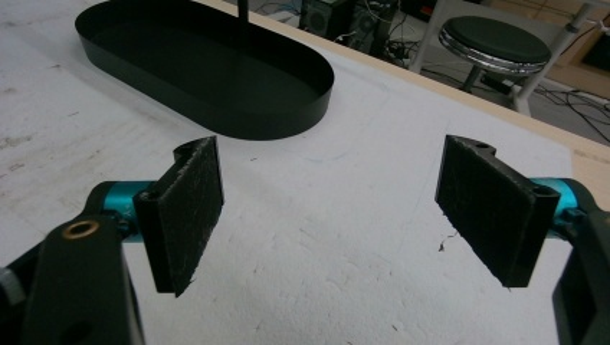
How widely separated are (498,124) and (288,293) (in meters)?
0.306

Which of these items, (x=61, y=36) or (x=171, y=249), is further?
(x=61, y=36)

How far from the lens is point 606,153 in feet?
1.214

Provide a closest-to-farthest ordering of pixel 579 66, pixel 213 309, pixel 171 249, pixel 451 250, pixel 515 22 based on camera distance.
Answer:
pixel 171 249, pixel 213 309, pixel 451 250, pixel 515 22, pixel 579 66

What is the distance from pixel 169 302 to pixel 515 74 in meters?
1.014

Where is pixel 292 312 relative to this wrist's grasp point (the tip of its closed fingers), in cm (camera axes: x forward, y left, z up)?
(6.5, 1.6, -7.4)

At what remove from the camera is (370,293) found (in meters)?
0.191

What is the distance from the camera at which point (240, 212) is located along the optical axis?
0.221 m

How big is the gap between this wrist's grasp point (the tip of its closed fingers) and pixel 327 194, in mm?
131

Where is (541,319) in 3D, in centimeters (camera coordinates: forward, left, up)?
(19.4, -14.8, -9.2)

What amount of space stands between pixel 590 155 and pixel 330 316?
1.241ft

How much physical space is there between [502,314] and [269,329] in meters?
0.144

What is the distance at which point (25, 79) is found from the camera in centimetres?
29.3

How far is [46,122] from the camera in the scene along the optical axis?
0.257m

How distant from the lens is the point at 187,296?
176 mm

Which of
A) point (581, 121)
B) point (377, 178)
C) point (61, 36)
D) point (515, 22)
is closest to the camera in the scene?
point (377, 178)

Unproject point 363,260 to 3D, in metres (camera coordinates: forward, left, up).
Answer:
(0.206, -0.039, -0.059)

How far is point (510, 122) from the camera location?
0.367 meters

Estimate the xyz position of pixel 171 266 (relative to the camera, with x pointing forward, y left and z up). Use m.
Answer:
(0.075, 0.032, -0.023)

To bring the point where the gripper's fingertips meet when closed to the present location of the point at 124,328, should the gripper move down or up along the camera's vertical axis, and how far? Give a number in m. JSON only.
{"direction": "down", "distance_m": 0.016}

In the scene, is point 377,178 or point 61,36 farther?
point 61,36

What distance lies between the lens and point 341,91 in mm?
351

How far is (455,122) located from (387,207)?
0.161 metres

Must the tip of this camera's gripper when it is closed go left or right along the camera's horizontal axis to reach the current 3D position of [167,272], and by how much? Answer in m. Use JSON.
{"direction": "left", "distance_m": 0.042}

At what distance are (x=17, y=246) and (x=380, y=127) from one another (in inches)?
11.49

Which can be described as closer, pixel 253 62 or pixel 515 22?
pixel 253 62

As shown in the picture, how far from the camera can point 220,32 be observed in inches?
15.71
